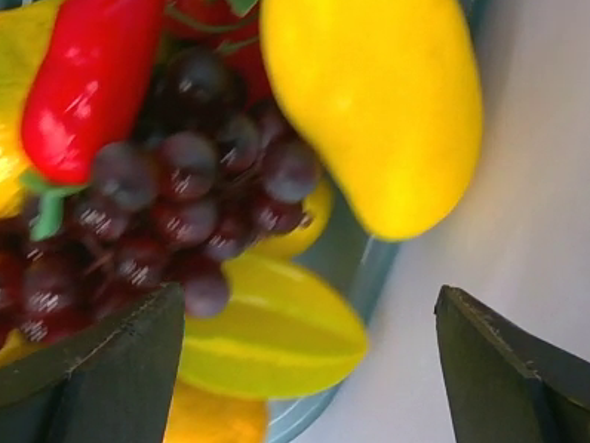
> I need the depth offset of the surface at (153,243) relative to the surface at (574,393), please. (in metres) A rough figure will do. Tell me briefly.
Roughly 0.11 m farther from the camera.
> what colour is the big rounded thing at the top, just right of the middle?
it's bright yellow.
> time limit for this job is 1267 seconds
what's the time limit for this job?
1267 seconds
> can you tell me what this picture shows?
it's a close view of a bluish container full of shiny, colourful fruit and a red pepper on a pale surface, with two dark gripper fingers at the bottom.
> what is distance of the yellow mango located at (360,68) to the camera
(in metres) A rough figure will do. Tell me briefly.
0.17 m or so.
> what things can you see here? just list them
a red pepper, dark grapes, a yellow mango, a yellow star fruit, part of an orange fruit, a bluish container and two gripper fingers.
